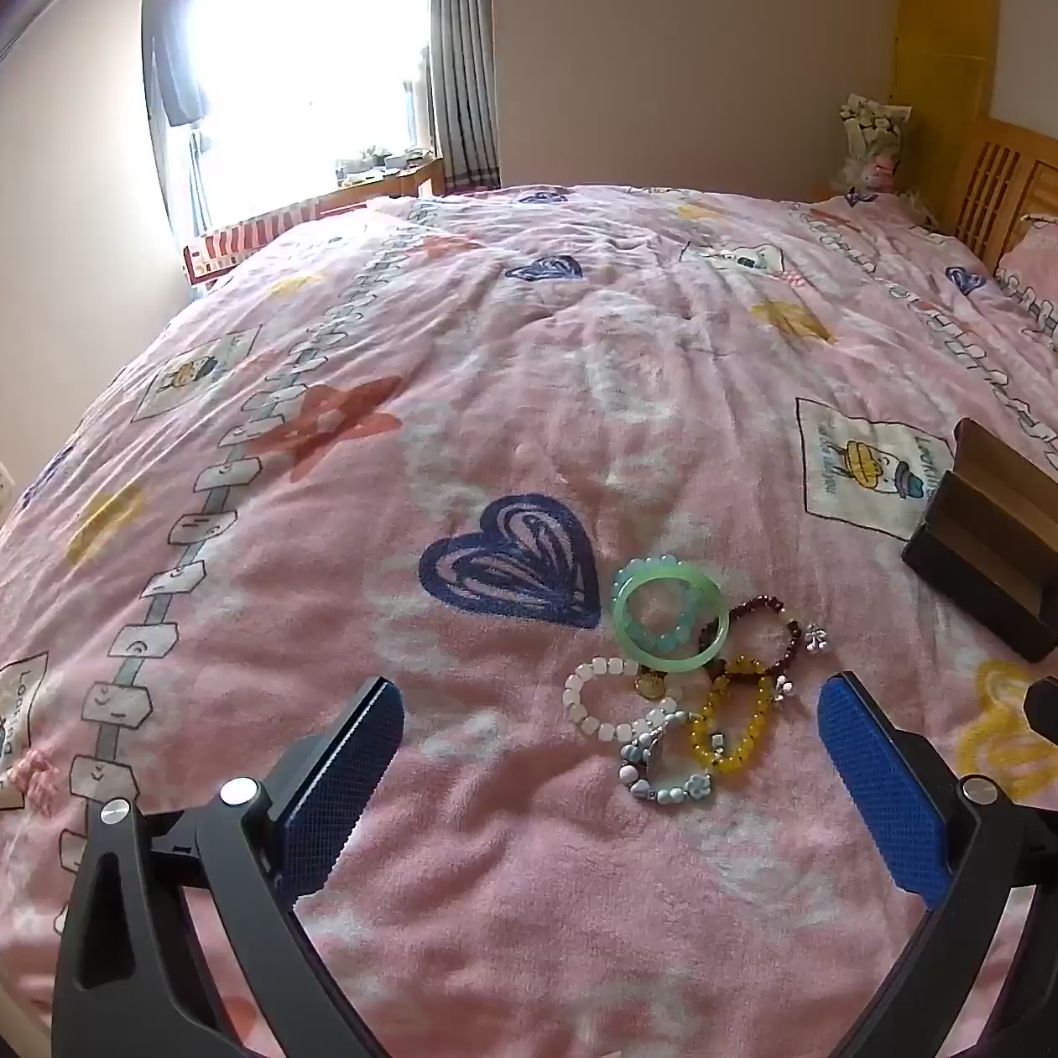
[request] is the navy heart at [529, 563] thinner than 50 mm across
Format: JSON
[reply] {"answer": false}
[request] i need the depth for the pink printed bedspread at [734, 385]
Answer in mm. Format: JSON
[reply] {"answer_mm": 501}
